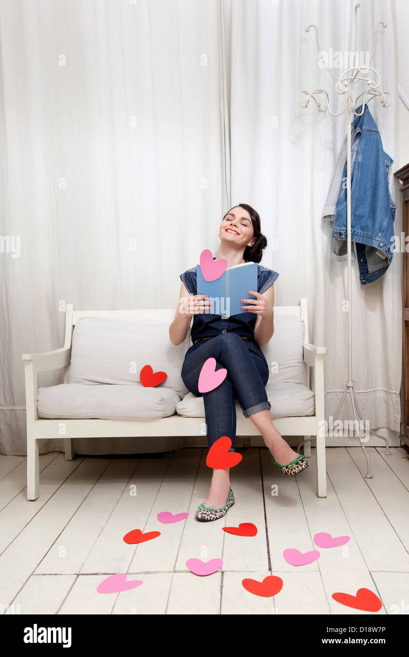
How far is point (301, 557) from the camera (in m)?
1.503
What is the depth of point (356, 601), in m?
1.263
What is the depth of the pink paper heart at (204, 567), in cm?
145.2
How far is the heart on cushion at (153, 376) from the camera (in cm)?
229.5
